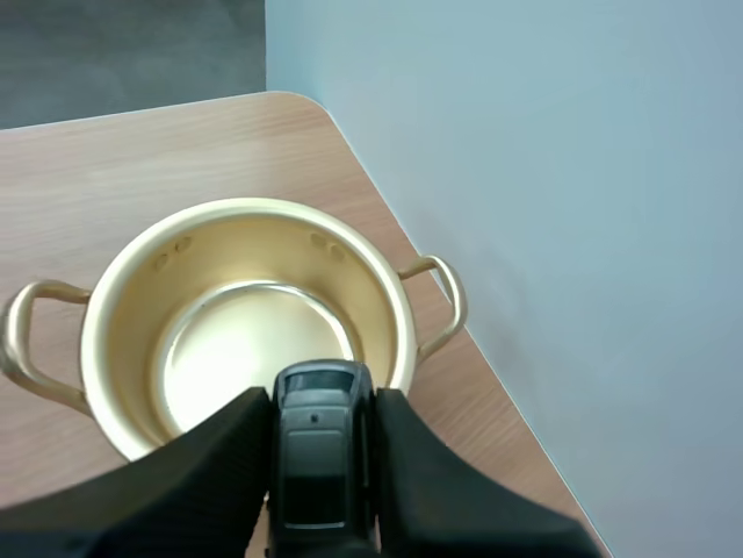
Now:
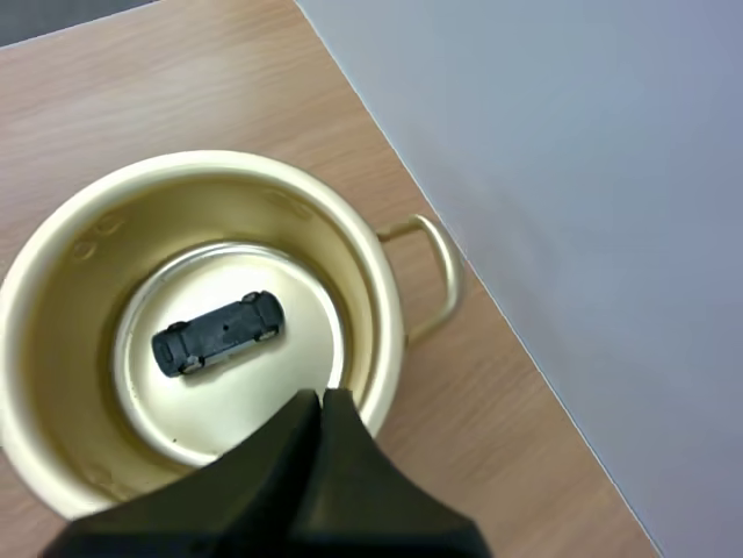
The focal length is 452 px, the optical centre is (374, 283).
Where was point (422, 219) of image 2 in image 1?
[435, 259]
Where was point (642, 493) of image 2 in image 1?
[607, 510]
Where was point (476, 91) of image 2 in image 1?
[474, 175]
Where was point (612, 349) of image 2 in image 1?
[577, 371]
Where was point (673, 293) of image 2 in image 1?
[618, 313]
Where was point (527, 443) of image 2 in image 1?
[508, 469]
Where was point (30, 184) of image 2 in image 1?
[98, 220]
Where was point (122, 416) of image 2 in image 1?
[160, 413]
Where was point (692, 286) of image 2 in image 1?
[630, 305]
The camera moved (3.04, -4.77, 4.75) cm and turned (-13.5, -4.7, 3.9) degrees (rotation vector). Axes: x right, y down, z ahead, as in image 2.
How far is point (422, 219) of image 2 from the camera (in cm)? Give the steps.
In image 1: (435, 259)
Lens distortion: small
Without the rotation = (435, 259) rotated by (13.5, 4.7, -3.9) degrees = (471, 142)
Parallax in y = 142 - 219 = -77 px
Pixels from centre = 142 - 283 = -141 px
Depth = (focal length * move down - pixels from centre * move ahead) / parallax = (452 * (-4.77) - (-141) * 4.75) / (-77) = (-2156.04 - (-669.75)) / (-77) = -1486.29 / (-77) = 19.3 cm
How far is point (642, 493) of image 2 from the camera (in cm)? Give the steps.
In image 1: (607, 510)
Lens distortion: small
Without the rotation = (607, 510) rotated by (13.5, 4.7, -3.9) degrees = (646, 379)
Parallax in y = 379 - 493 = -114 px
Pixels from centre = 379 - 283 = 96 px
Depth = (focal length * move down - pixels from centre * move ahead) / parallax = (452 * (-4.77) - 96 * 4.75) / (-114) = (-2156.04 - 456) / (-114) = -2612.04 / (-114) = 22.9 cm
